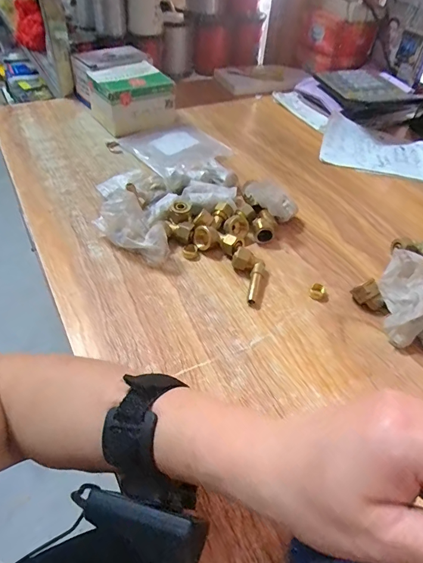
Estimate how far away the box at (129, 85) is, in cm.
63.8
